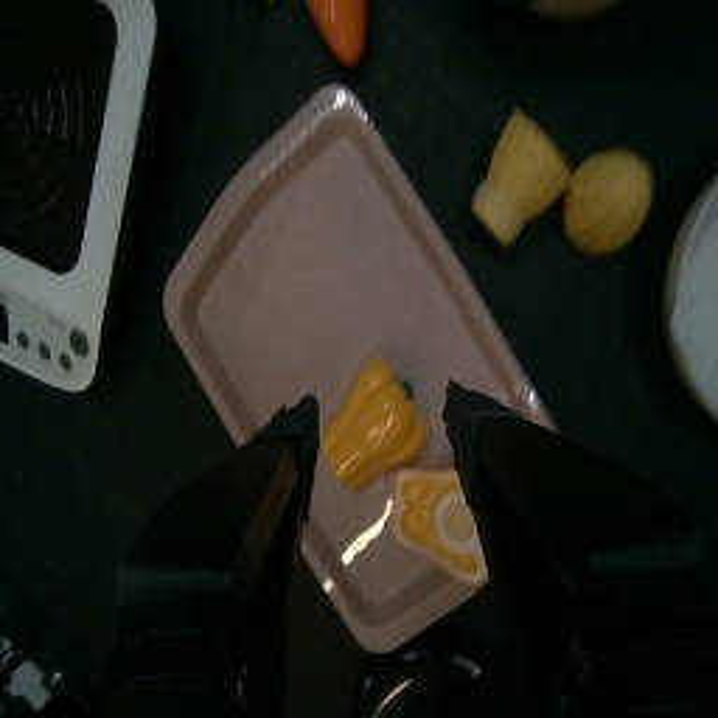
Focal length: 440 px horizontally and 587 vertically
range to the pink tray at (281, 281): 27.9 centimetres
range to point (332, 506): 28.4 centimetres
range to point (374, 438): 25.6 centimetres
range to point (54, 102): 24.8 centimetres
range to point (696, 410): 24.0 centimetres
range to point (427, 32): 25.3 centimetres
